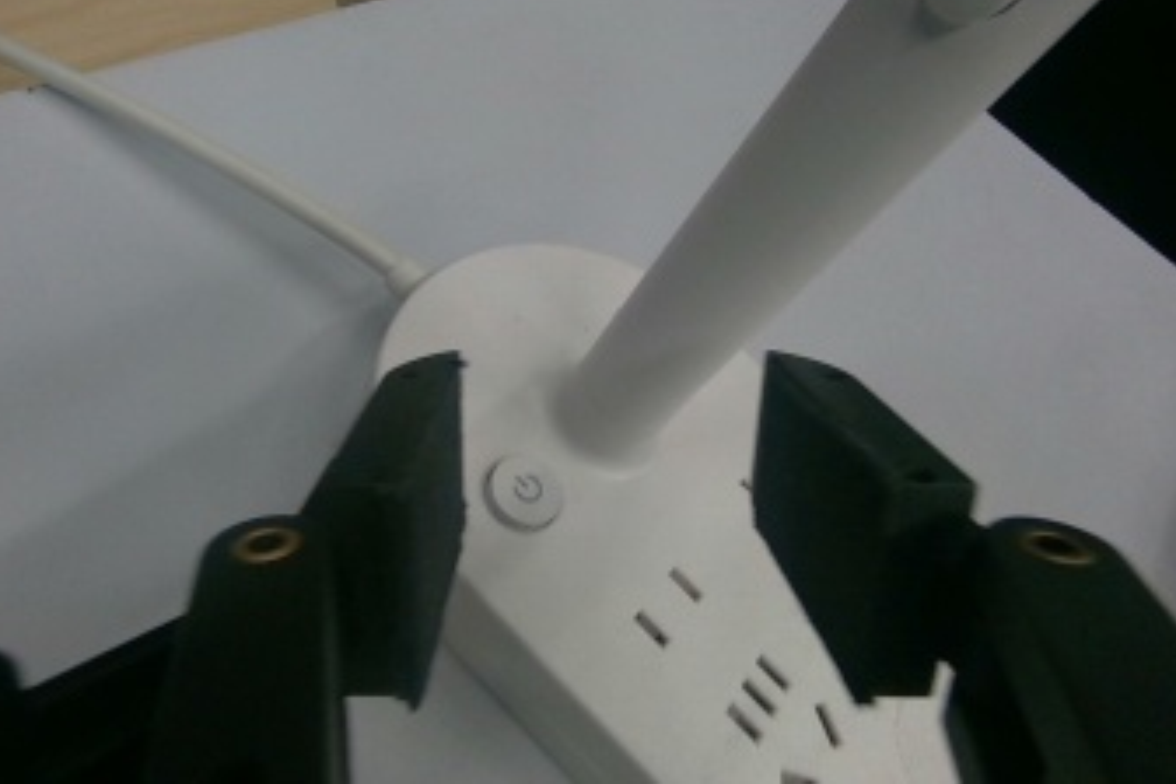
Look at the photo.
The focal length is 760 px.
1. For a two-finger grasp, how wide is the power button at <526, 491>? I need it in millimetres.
15
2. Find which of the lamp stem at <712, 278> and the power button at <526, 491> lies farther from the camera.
power button
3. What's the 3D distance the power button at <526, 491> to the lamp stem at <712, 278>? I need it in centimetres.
5.8
